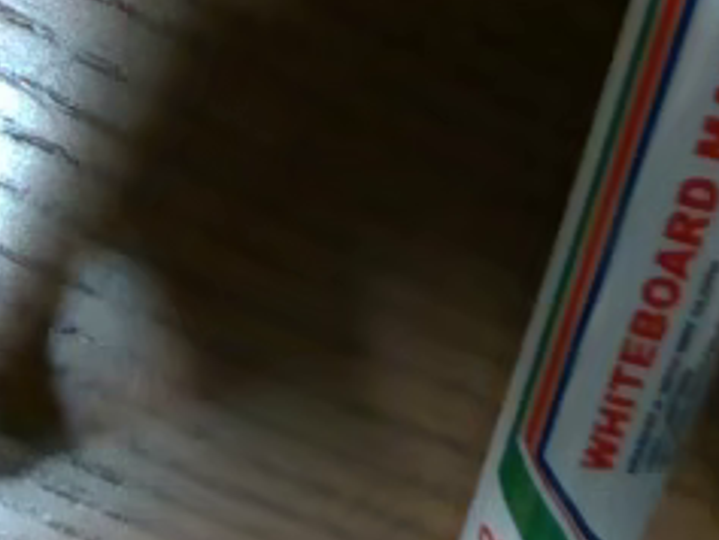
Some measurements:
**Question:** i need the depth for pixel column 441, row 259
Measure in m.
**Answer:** 0.092 m

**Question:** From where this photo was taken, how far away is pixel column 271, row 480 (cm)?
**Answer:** 10.6 cm

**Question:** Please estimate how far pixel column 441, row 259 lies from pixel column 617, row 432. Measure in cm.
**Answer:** 2.2 cm

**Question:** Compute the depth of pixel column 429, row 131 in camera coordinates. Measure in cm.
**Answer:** 8.6 cm

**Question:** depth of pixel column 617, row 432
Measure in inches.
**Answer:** 3.2 in

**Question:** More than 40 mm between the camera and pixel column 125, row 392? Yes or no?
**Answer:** Yes

